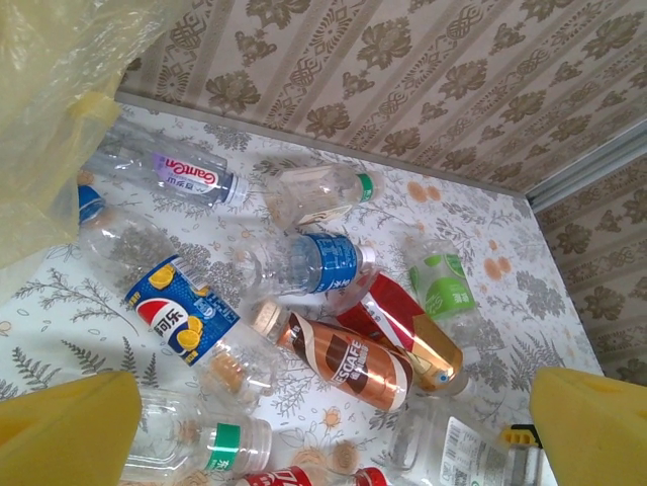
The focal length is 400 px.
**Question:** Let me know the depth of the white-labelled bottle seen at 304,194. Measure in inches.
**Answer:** The white-labelled bottle seen at 304,194 sits about 17 inches away.

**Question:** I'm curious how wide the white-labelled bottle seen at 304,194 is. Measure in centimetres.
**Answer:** Probably around 6 centimetres.

